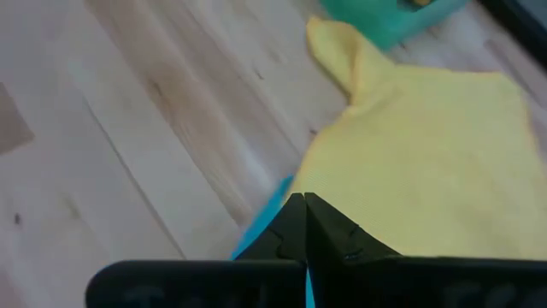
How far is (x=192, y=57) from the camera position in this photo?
255mm

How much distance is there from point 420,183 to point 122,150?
26.0 centimetres

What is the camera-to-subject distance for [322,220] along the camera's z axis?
79 mm

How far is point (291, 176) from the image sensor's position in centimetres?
23.6

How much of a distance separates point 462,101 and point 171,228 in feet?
1.037

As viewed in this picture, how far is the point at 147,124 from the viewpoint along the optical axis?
228 millimetres

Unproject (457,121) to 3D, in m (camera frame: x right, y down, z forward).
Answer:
(0.191, -0.035, 0.289)

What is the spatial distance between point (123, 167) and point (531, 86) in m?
0.443

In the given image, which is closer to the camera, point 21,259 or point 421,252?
point 21,259

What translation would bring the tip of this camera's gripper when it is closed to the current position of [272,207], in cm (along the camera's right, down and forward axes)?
(-1.3, 2.4, 11.5)

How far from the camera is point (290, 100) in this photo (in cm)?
26.0

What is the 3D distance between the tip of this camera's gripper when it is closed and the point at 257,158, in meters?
0.131

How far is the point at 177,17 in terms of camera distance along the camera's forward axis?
26.5cm

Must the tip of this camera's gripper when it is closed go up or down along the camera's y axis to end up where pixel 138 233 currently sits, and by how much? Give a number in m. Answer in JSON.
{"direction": "down", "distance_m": 0.039}

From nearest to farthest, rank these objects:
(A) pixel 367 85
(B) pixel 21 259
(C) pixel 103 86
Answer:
(B) pixel 21 259 → (C) pixel 103 86 → (A) pixel 367 85

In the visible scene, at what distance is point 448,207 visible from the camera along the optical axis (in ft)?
0.838

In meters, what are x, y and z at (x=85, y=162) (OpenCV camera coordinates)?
(-0.145, 0.006, 0.211)

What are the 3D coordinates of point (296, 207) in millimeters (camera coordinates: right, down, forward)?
(7, 17, 89)

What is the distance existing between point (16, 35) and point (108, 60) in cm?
7.4

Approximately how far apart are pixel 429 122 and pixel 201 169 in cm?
22.8

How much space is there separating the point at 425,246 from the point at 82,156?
29.0cm

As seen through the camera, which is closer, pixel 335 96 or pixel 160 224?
pixel 160 224

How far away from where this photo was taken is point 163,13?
26.4 cm

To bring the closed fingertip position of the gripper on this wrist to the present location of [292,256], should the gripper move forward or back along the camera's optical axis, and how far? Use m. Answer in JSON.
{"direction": "back", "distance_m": 0.049}

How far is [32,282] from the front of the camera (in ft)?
0.597

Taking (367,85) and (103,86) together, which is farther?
(367,85)

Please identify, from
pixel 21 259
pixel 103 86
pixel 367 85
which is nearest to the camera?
pixel 21 259
